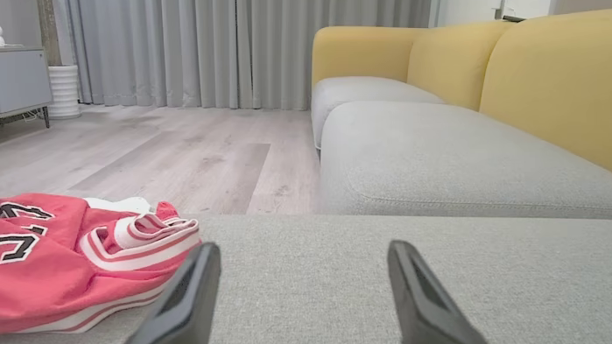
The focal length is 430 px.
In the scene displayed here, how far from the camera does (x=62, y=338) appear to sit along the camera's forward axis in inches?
10.53

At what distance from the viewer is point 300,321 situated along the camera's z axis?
0.284 meters

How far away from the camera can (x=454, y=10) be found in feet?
9.781

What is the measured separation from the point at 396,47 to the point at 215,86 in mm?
1630

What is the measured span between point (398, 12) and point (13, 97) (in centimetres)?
282.7

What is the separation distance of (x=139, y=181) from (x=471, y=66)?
142.8 cm

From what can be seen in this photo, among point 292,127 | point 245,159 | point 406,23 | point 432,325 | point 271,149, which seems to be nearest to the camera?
point 432,325

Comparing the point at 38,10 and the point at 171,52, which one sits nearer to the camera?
the point at 38,10

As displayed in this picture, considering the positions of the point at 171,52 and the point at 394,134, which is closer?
the point at 394,134

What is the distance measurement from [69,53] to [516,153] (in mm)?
3806

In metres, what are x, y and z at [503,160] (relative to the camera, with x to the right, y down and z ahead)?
(0.365, -0.020, 0.799)

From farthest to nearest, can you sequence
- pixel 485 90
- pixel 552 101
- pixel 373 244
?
pixel 485 90 > pixel 552 101 > pixel 373 244

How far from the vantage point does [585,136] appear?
1027mm

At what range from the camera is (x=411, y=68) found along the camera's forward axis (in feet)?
9.062

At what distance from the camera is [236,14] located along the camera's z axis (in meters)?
3.621

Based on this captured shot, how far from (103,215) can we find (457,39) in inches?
76.18

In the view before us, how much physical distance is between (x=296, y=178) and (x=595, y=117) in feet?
3.771

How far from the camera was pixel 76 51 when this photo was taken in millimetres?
3668

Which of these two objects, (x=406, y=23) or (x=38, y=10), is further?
(x=406, y=23)

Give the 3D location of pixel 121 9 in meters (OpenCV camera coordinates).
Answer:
(-1.504, -1.321, 3.602)

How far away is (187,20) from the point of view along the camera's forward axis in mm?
3631

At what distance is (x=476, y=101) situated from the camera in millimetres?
1750

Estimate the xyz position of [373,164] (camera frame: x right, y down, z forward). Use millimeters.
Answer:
(126, -14, 809)
